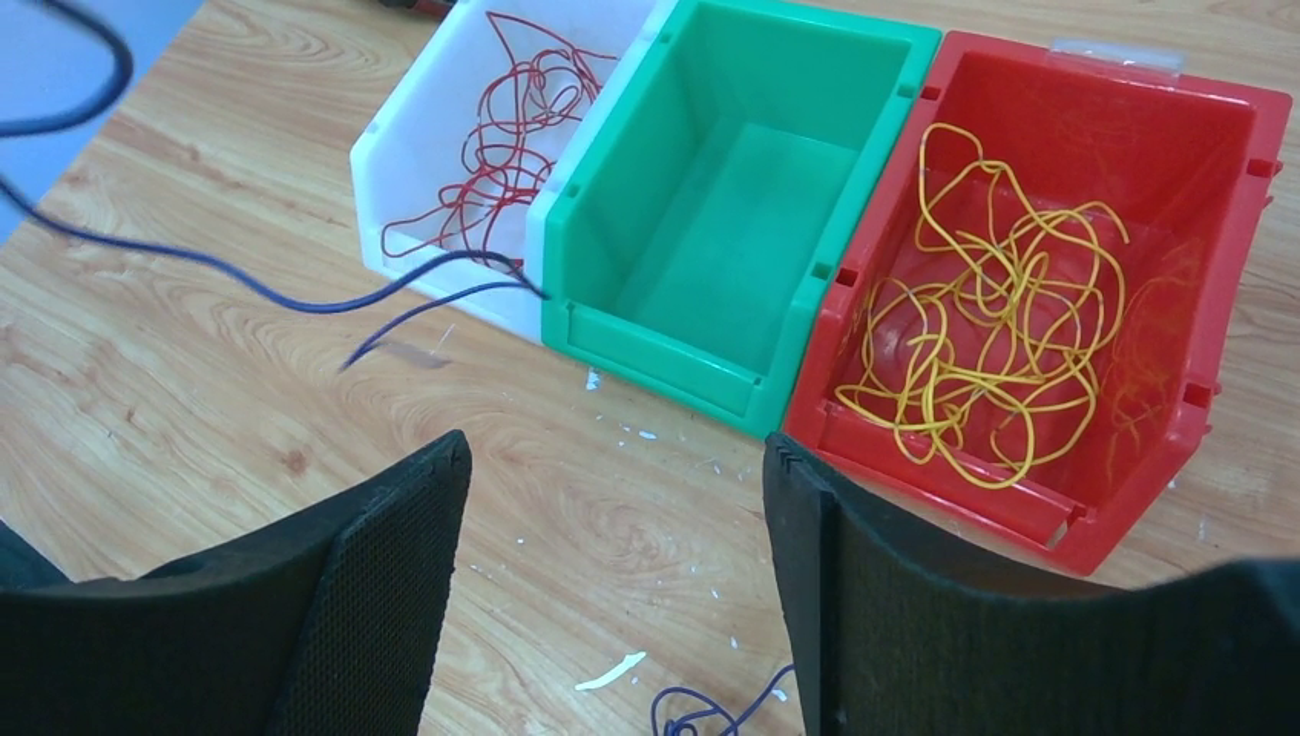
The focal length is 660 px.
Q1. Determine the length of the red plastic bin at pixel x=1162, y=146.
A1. 17.9cm

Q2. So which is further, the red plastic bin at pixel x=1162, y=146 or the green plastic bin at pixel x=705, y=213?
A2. the green plastic bin

